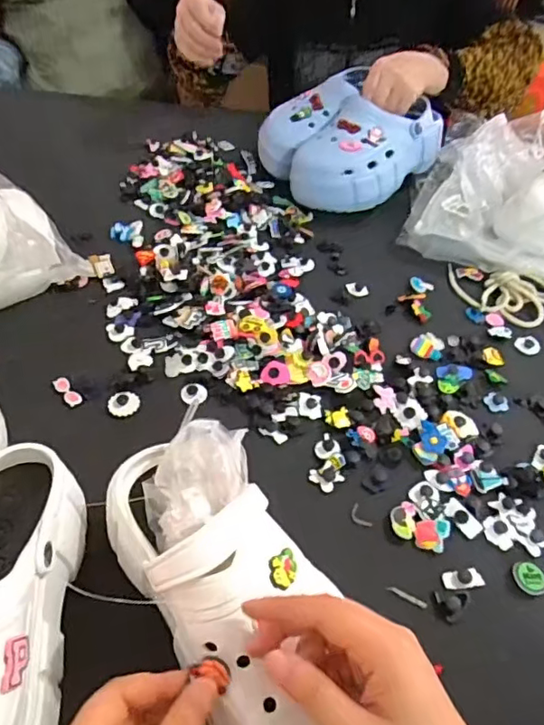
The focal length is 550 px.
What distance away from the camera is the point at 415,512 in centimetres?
46.6

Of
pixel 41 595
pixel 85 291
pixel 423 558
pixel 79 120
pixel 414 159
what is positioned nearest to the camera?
pixel 41 595

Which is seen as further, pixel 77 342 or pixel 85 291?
pixel 85 291

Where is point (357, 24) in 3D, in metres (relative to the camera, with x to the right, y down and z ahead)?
(0.152, -0.602, 0.985)

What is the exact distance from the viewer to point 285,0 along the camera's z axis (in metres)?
1.024

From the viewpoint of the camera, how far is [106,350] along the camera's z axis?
1.880 ft

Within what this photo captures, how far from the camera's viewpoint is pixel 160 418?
0.521 meters

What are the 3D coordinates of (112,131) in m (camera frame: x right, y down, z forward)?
(-0.262, -0.379, 0.907)

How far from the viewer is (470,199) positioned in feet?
2.498

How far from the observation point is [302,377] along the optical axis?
558mm

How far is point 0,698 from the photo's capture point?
28.9 cm

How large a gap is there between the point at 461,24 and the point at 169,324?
805 millimetres

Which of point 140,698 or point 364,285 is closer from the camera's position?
point 140,698

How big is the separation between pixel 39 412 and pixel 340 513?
288 mm

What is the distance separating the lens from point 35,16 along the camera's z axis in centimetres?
224.4

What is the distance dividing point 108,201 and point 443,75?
522 millimetres

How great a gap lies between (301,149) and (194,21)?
0.723 ft

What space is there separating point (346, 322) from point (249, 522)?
0.324 metres

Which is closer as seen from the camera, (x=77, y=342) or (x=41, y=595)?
(x=41, y=595)

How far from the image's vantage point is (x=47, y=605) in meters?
0.355

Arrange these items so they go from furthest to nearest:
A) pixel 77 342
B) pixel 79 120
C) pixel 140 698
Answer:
pixel 79 120, pixel 77 342, pixel 140 698

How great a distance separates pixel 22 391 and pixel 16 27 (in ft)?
7.977

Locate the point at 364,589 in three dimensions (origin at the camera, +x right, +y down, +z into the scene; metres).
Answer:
(0.072, 0.175, 0.427)
